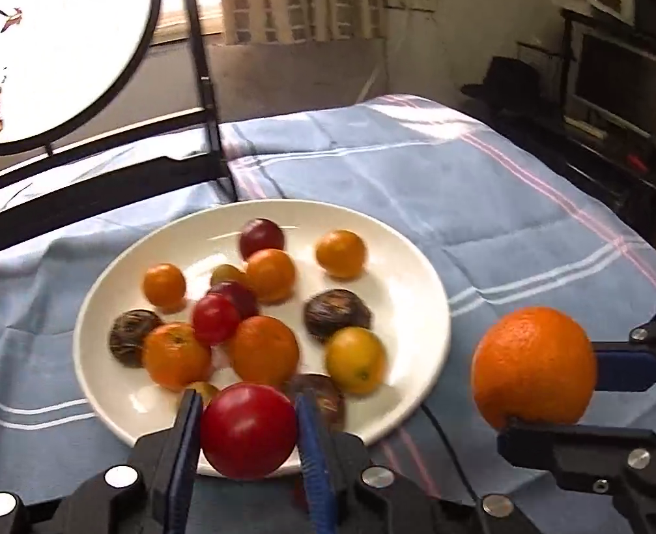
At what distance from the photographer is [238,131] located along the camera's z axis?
0.586 meters

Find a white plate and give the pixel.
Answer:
[410,292]

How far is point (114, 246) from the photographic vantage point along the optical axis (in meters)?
0.366

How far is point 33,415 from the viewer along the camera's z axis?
0.672ft

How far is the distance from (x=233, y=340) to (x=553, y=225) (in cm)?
37.1

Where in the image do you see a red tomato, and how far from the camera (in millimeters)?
[249,430], 104 millimeters

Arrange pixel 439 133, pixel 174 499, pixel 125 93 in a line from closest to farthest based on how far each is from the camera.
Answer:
pixel 174 499
pixel 439 133
pixel 125 93

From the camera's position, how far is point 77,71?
292 millimetres

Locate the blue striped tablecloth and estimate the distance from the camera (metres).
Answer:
[547, 214], 0.419 metres

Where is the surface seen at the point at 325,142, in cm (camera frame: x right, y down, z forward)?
(0.1, -18.0, 56.3)

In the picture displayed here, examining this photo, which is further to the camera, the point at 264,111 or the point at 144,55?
the point at 264,111

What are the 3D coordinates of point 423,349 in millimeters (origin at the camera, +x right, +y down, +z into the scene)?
(60, 49, 239)

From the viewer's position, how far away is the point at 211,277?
288mm

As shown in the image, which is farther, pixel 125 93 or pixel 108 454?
pixel 125 93

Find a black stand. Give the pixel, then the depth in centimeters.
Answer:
(13, 12), 22.2 centimeters

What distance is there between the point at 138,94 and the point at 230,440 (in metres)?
1.059

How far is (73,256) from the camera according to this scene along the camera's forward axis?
1.132ft

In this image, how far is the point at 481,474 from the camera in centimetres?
19.5

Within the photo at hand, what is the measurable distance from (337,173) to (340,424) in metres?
0.345

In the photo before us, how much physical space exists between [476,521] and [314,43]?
1181 millimetres

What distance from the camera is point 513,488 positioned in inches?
7.36

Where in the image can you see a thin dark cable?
(449,448)
